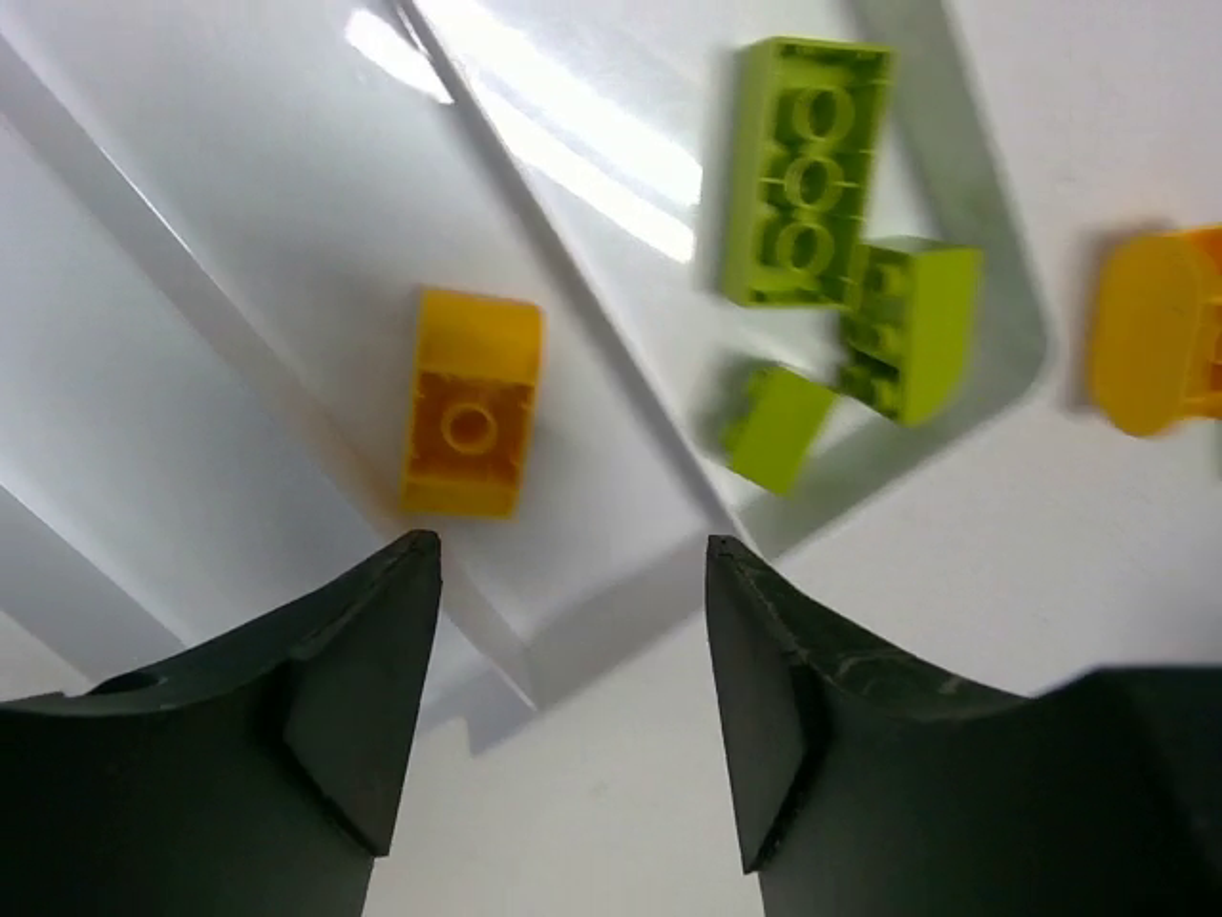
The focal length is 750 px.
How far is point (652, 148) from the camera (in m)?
0.197
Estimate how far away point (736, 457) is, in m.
0.208
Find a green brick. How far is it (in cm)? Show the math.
Location: (812, 96)
Opposite edges: (794, 305), (818, 42)
Size in the image = √((818 − 794)² + (305 − 42)²) = 264 px
Actual size ≈ 6.4 cm
Distance from the camera = focal length × actual size ÷ size in the image = 750 × 6.4 ÷ 264 = 18.2 cm
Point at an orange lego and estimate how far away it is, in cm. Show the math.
Location: (478, 342)
Opposite edges: (462, 512), (484, 297)
Size in the image = √((484 − 462)² + (512 − 297)²) = 216 px
Actual size ≈ 5.7 cm
Distance from the camera = focal length × actual size ÷ size in the image = 750 × 5.7 ÷ 216 = 19.8 cm
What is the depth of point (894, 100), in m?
0.206
